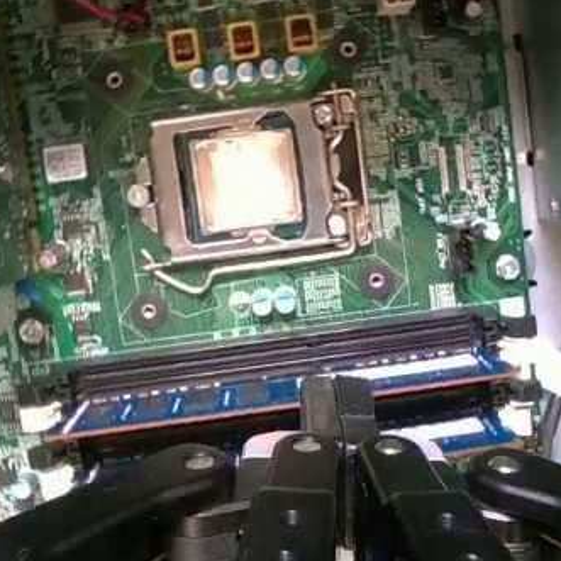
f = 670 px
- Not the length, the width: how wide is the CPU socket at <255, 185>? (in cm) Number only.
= 5.0
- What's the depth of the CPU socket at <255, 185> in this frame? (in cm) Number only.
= 21.2
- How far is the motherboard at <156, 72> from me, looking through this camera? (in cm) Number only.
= 21.3
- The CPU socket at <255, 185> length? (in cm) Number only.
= 7.4
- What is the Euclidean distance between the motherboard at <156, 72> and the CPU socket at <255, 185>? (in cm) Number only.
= 4.8
